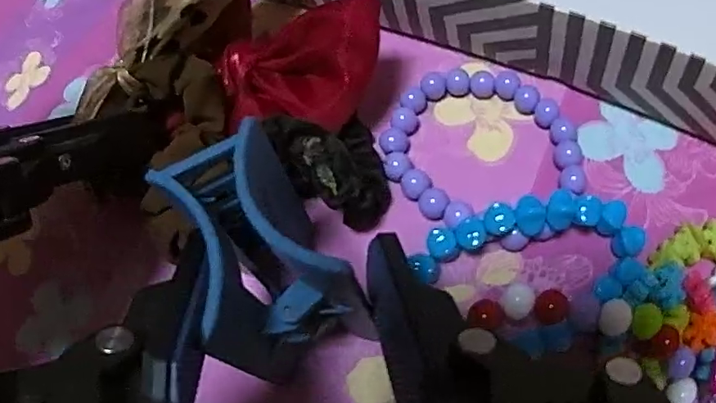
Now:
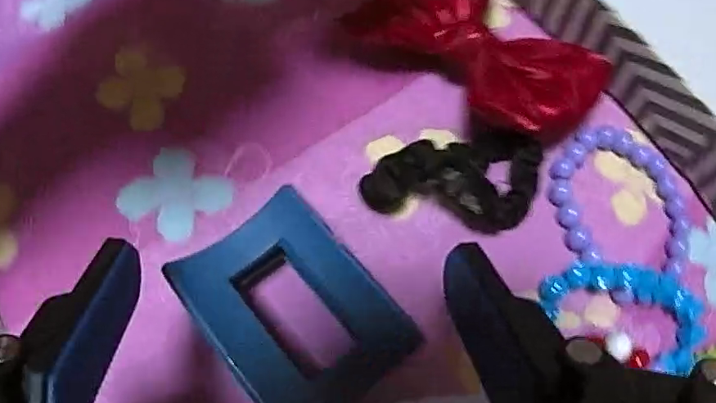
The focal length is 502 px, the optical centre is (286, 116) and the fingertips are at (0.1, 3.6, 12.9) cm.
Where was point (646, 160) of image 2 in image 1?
[492, 85]
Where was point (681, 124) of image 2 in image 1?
[505, 29]
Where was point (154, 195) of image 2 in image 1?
[41, 328]
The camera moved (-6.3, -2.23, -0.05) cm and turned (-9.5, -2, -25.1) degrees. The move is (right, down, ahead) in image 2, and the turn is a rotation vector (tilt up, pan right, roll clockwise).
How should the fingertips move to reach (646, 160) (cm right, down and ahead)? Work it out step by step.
In image 1: (492, 85)
Lens distortion: too large to triangulate
Depth ~ 16.4 cm
Right of the camera ~ 14.5 cm
Down from the camera ~ 1.8 cm
Offset = (right, down, depth) - fingertips = (14.5, 1.8, 16.4) - (0.1, 3.6, 12.9) = (14.4, -1.8, 3.5) cm
Between the fingers? no
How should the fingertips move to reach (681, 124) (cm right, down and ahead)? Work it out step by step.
In image 1: (505, 29)
Lens distortion: too large to triangulate
Depth ~ 14.9 cm
Right of the camera ~ 15.2 cm
Down from the camera ~ 0.3 cm
Offset = (right, down, depth) - fingertips = (15.2, 0.3, 14.9) - (0.1, 3.6, 12.9) = (15.1, -3.3, 2.0) cm
Between the fingers? no
